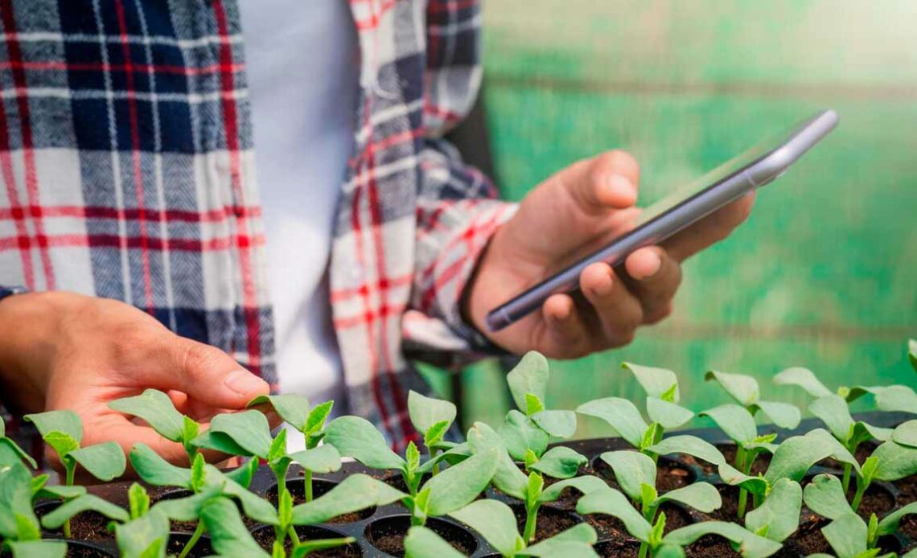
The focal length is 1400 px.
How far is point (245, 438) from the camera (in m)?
0.338
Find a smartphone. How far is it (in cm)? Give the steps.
Location: (680, 211)
Opposite edges: (488, 324), (834, 118)
Apparent span = sqrt((834 - 488)^2 + (324 - 118)^2) = 403 px
True span: about 14.5 cm
Depth = focal length * true span / apparent span = 1400 * 14.5 / 403 = 50.4 cm
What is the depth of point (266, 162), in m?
0.655
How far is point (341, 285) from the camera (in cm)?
67.0
